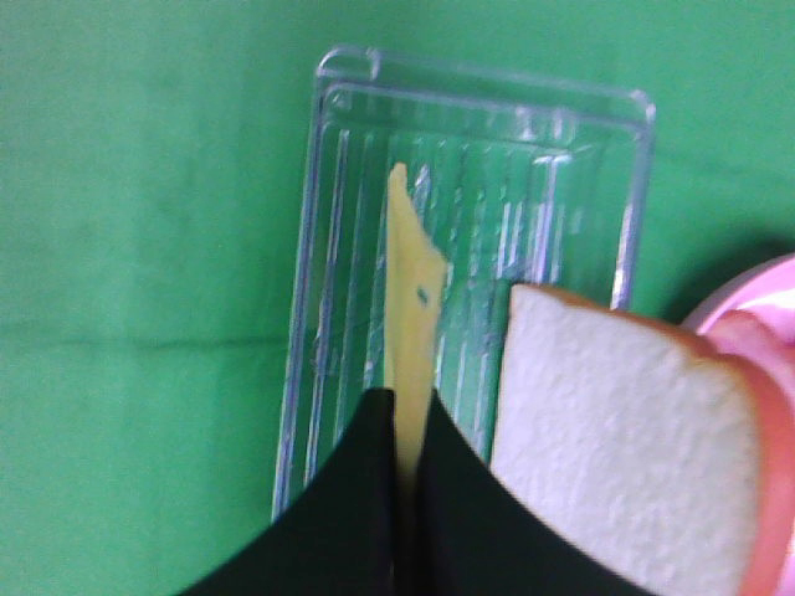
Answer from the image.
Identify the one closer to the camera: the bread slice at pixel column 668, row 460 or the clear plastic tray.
The bread slice
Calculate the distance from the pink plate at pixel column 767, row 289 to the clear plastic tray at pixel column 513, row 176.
Approximately 13.9 centimeters
